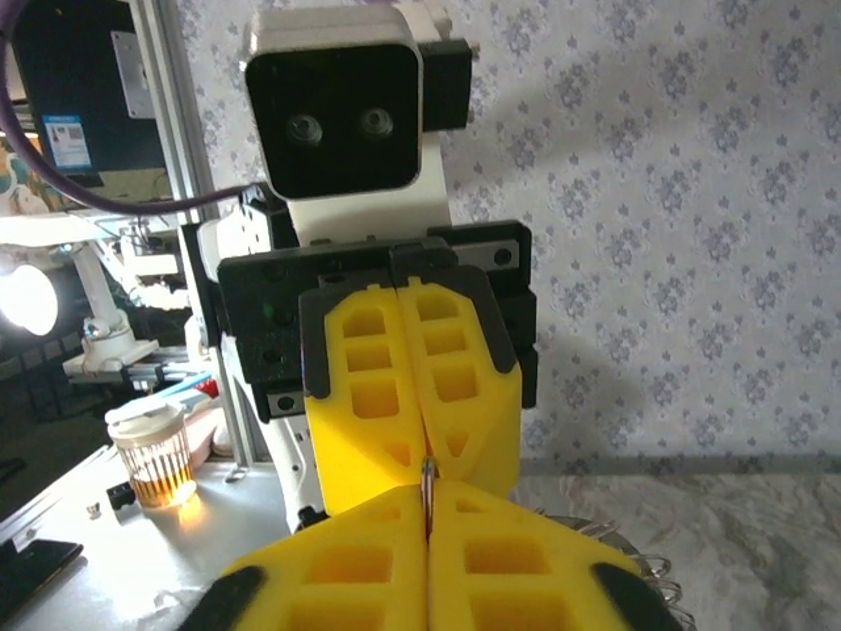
Jaw opening for the white lid at pixel x=136, y=427? Answer in cm. -> 4.8 cm wide.
Which one is more in the foreground, the white lid at pixel x=136, y=427 or the bright round lamp at pixel x=28, y=292? -> The white lid is closer to the camera.
